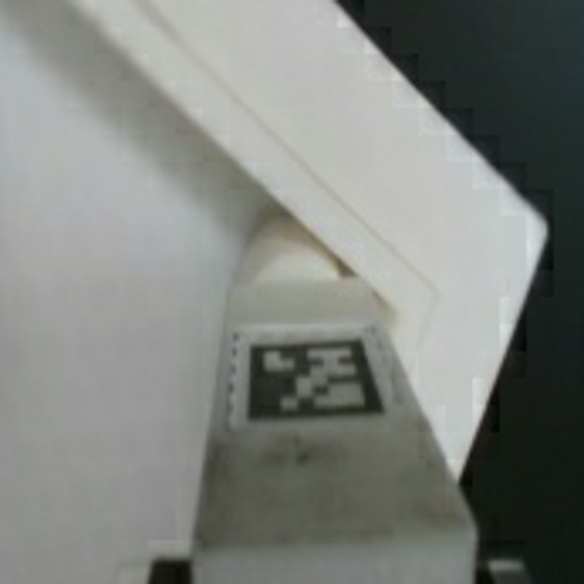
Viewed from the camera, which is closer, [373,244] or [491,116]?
[373,244]

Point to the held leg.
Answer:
[315, 454]

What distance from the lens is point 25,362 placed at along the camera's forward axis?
0.15m

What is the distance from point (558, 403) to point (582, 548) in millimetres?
33

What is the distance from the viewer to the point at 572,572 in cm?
18.3

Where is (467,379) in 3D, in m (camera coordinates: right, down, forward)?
(0.045, 0.013, 0.136)

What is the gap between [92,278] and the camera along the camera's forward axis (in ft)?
0.50

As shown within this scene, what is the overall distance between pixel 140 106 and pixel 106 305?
1.34 inches

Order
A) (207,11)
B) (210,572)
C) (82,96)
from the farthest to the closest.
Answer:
1. (82,96)
2. (207,11)
3. (210,572)

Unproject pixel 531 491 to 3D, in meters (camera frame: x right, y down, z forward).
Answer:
(0.080, 0.037, 0.177)

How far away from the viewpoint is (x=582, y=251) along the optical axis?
16.6 centimetres

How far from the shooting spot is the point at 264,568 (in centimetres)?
6.1

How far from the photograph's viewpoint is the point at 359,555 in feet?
0.20

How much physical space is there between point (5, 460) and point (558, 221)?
0.563 ft

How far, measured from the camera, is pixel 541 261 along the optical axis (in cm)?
16.5

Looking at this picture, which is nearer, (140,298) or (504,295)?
(504,295)

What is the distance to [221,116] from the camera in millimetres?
122

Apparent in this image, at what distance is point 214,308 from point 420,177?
64 millimetres
